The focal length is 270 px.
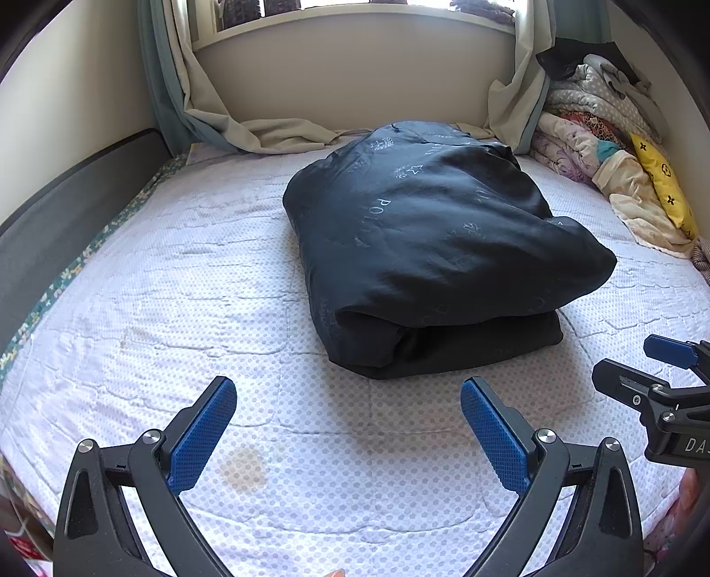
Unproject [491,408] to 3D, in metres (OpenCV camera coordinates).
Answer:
(0.052, 0.039, 0.084)

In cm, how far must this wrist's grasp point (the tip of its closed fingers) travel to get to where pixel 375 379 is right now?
8.3

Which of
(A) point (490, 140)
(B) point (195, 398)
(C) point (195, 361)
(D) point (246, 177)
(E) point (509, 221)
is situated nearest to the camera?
(E) point (509, 221)

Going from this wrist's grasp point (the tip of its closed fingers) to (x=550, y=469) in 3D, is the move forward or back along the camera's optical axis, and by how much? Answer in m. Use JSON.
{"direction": "back", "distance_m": 0.083}

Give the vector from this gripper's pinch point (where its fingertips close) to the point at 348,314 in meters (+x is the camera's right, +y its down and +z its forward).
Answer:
(0.001, -0.026, 0.035)

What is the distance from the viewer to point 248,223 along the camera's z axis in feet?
1.40

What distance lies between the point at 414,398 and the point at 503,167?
0.691 feet

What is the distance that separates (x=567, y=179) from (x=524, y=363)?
704mm

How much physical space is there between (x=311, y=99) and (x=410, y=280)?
0.93 meters

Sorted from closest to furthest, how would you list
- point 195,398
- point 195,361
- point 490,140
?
point 195,398, point 195,361, point 490,140

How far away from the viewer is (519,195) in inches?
7.41

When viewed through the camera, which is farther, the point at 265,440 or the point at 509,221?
the point at 265,440

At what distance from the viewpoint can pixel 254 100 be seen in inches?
28.93

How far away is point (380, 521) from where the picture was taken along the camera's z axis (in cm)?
12.8

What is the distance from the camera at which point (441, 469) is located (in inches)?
5.87

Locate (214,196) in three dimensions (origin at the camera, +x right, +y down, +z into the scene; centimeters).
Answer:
(-30.6, -24.0, 54.2)

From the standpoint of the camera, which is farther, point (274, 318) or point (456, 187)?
point (274, 318)

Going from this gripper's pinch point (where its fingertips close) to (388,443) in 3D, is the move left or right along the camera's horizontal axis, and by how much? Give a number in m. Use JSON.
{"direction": "right", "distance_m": 0.028}

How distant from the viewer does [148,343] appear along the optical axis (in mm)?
244

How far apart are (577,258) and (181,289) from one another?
41.6cm

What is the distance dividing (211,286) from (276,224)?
15.7 cm

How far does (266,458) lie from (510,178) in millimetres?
299

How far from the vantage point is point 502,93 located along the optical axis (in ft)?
2.00

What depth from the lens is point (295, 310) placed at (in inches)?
10.54

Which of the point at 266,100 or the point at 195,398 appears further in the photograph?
the point at 266,100

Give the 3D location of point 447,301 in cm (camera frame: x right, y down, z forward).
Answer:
(5.8, 0.0, 14.9)

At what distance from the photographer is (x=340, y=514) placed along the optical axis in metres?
0.13
